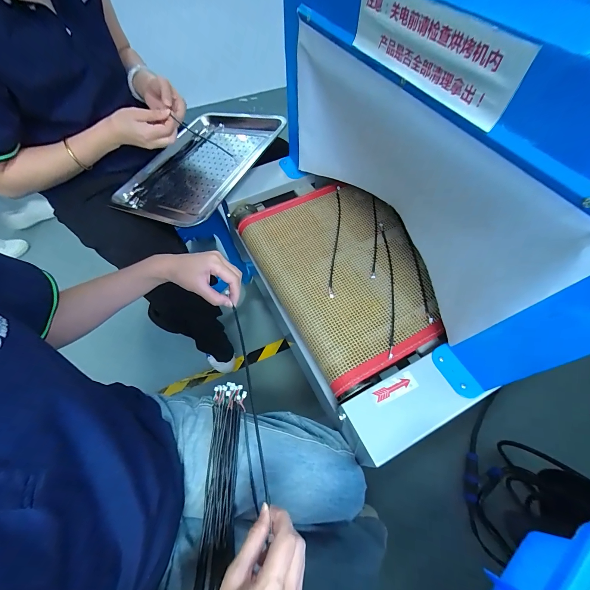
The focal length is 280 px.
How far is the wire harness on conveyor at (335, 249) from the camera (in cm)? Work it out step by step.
Opposite edges: (340, 186), (330, 298)
Real size ~ 22.3 cm
Size in the image = sqrt((340 - 330)**2 + (298 - 186)**2) = 112 px
Distance from the camera = focal length * real size / size in the image = 280 * 22.3 / 112 = 55.8 cm
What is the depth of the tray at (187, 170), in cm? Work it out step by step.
Opposite edges: (111, 204), (285, 120)
Real size ~ 46.5 cm
Size in the image = sqrt((285 - 111)**2 + (204 - 120)**2) = 193 px
Distance from the camera = focal length * real size / size in the image = 280 * 46.5 / 193 = 67.5 cm
